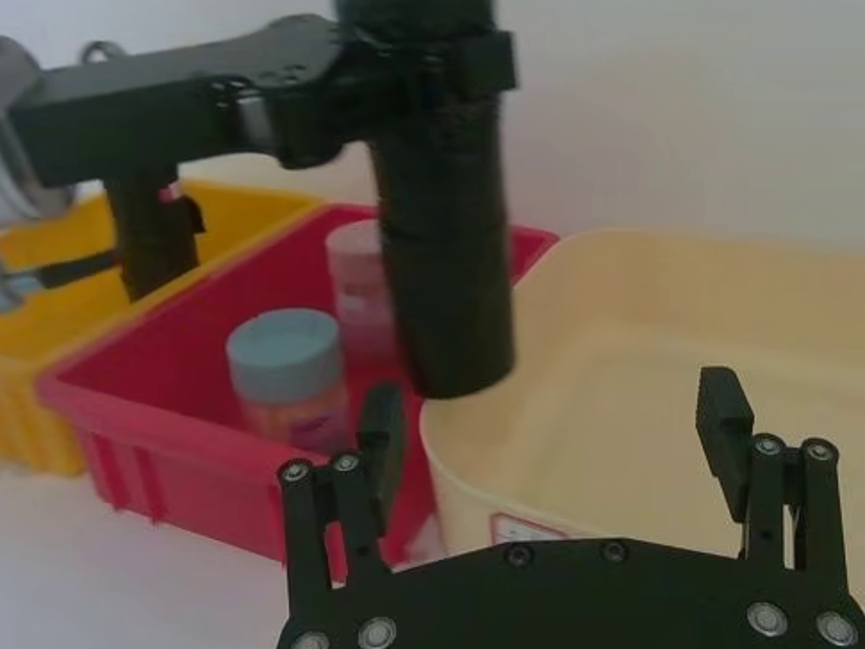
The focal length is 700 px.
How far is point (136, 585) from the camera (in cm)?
29.7
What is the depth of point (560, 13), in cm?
46.4
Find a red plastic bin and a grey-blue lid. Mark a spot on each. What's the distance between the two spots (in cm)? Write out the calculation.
Red plastic bin: pixel (205, 476), depth ≈ 29.2 cm
Grey-blue lid: pixel (284, 353), depth ≈ 30.3 cm
Offset across the image ≈ 5.8 cm
Depth offset = 30.3 - 29.2 = 1.1 cm
Straight-line distance = √(offset across the image² + depth offset²) = √(5.8² + 1.1²) = 5.9 cm
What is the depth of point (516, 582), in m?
0.109
